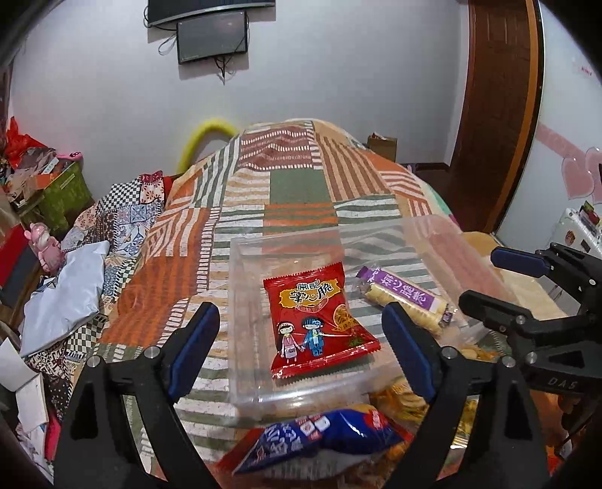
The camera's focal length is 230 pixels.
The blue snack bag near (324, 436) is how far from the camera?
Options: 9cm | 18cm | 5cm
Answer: 9cm
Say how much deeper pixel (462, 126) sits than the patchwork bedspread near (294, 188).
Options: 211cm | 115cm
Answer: 115cm
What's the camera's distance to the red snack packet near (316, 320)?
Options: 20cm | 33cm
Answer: 20cm
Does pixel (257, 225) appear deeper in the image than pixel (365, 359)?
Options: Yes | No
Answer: Yes
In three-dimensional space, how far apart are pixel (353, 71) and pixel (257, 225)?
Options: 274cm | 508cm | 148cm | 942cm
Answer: 148cm
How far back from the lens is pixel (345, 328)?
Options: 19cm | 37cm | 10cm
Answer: 19cm
